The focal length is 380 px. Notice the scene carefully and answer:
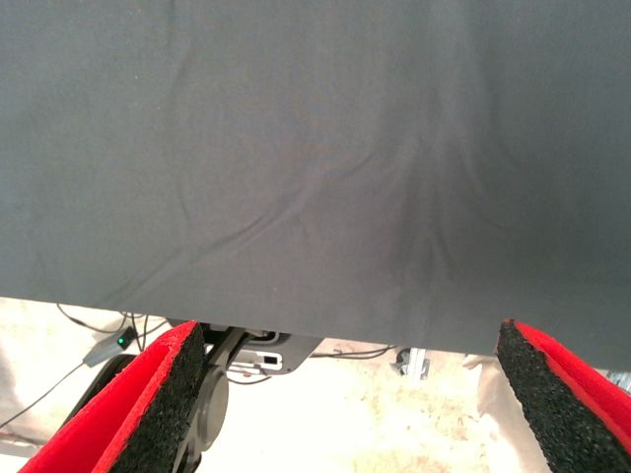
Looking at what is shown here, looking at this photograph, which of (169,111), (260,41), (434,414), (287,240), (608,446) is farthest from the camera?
(434,414)

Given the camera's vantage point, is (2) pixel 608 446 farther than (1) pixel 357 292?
No

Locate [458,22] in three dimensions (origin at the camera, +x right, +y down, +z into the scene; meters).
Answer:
(0.069, -0.109, 0.184)

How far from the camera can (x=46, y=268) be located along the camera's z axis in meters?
0.28

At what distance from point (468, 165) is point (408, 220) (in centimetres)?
4.7

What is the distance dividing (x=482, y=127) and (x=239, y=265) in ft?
0.57

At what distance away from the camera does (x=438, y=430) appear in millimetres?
1698

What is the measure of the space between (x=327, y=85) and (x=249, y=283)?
140 mm

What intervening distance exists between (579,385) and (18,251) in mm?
341

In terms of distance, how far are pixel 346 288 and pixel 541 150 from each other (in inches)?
5.60

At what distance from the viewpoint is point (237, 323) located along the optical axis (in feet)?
0.93

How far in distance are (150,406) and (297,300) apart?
203mm

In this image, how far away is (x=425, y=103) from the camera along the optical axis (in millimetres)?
203

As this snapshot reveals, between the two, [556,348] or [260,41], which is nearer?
[556,348]

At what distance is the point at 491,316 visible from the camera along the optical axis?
0.26 m

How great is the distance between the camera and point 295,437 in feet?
6.00

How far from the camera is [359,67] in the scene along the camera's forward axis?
19.9 cm

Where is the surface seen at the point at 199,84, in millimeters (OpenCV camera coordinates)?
(-66, -90, 212)

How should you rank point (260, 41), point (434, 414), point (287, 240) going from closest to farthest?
point (260, 41), point (287, 240), point (434, 414)

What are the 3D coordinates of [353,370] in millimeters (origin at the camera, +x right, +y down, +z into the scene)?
(151, 533, 1604)

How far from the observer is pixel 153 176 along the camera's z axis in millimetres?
241

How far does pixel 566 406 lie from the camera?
71mm

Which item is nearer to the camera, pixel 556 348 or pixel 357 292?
pixel 556 348
